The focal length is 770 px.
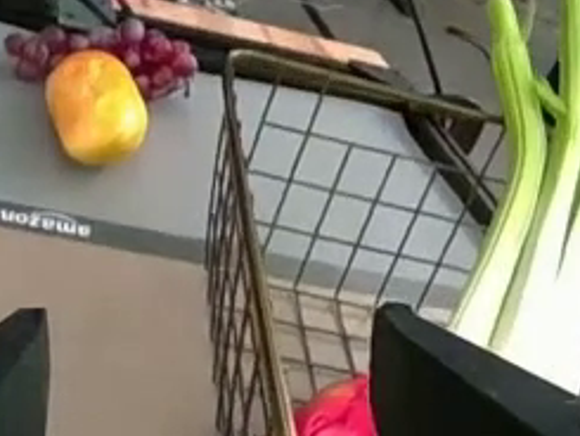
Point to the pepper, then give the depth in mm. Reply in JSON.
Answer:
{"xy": [330, 434], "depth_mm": 315}

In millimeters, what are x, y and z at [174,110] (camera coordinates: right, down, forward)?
(-92, -84, 596)

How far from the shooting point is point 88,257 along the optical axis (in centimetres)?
41.1

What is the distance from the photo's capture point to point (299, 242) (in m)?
0.51

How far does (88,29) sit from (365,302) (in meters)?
0.32

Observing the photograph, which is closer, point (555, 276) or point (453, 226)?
point (555, 276)

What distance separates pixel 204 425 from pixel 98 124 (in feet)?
0.68

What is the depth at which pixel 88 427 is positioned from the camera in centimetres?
31.5

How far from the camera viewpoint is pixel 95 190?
467mm

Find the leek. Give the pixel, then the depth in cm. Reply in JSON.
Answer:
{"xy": [574, 152], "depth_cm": 39.9}

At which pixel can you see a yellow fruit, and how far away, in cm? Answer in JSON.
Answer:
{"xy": [93, 107], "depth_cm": 46.6}

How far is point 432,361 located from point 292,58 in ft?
2.29

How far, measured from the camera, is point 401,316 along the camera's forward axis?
4.06 inches

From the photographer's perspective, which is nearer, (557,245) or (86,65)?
(557,245)

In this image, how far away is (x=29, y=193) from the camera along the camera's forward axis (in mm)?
439

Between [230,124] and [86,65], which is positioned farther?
[86,65]

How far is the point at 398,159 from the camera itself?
0.67 m

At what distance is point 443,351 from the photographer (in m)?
0.09

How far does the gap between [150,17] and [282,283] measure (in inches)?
13.62

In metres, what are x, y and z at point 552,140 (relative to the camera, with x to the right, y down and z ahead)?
(0.127, -0.038, 0.407)
